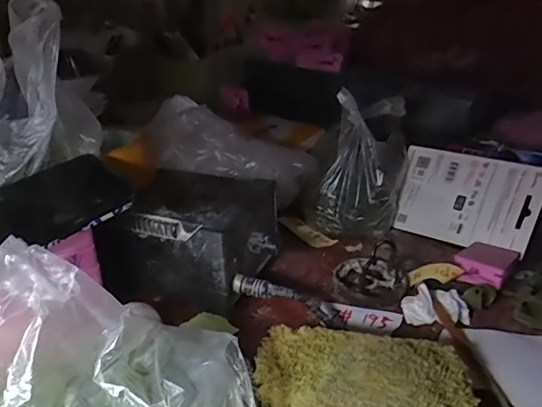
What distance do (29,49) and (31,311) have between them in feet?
0.676

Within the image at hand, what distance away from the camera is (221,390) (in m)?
0.242

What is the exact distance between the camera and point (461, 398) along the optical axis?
30.0 cm

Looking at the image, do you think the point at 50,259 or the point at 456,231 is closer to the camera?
the point at 50,259

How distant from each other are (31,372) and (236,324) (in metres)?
0.214

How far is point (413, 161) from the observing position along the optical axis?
1.921 feet

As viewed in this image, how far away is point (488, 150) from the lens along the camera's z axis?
56.6cm

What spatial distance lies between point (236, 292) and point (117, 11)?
1629mm

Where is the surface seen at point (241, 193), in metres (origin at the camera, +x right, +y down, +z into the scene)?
(-0.028, -0.009, 0.431)

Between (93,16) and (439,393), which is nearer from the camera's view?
(439,393)

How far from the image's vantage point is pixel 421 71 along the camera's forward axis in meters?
0.630

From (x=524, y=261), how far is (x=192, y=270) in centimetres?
35.6

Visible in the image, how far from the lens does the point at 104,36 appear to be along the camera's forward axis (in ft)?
2.398

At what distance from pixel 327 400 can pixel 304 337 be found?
5.9 centimetres

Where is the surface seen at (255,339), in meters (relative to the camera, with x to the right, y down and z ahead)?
(-0.015, 0.121, 0.407)

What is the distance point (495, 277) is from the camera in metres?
0.453

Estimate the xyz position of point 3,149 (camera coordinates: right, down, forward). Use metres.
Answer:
(-0.201, -0.040, 0.340)

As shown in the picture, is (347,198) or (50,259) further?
(347,198)

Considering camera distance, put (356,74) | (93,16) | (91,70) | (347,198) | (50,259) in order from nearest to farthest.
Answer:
(50,259), (347,198), (356,74), (91,70), (93,16)

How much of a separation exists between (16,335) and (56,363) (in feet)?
0.078

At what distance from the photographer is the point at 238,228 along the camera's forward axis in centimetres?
40.0

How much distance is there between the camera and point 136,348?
27.0 centimetres

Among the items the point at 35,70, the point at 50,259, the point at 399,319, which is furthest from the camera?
the point at 399,319
